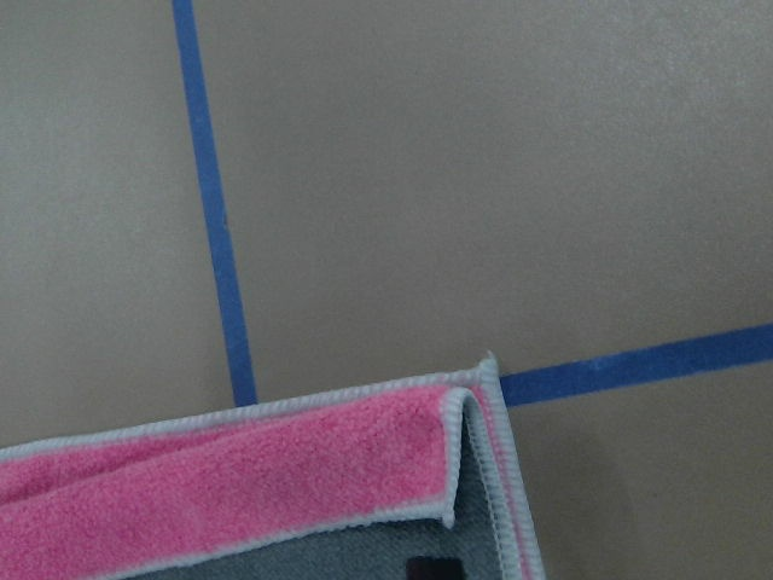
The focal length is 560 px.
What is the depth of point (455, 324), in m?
0.19
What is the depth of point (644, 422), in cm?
16.6
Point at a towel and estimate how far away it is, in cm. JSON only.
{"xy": [384, 480], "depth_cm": 18.4}
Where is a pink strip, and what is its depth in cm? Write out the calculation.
Location: (109, 508)
Edges: (214, 430), (235, 550)
Apparent size = √((235 − 214)² + (550 − 430)²) = 122 px
Actual size ≈ 4.3 cm
Distance = focal length × actual size ÷ apparent size = 560 × 4.3 ÷ 122 = 19.7 cm
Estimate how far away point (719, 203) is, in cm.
16.6
